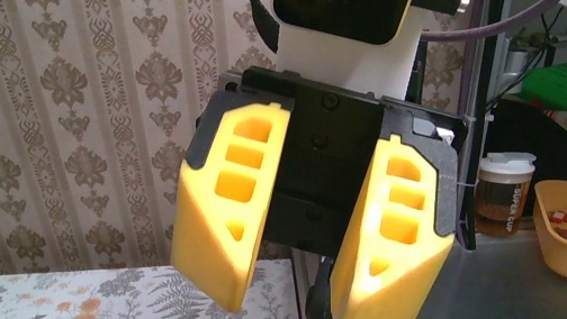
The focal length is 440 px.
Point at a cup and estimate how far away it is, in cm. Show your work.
Position in the image: (505, 173)
Edge pixels: (496, 235), (509, 153)
Size in the image = √((509 − 496)² + (235 − 153)²) = 83 px
Physical size ≈ 14.3 cm
Distance = focal length × physical size / size in the image = 440 × 14.3 / 83 = 75.8 cm
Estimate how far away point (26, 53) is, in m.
0.624
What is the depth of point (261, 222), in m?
0.115
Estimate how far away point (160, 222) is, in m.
0.765
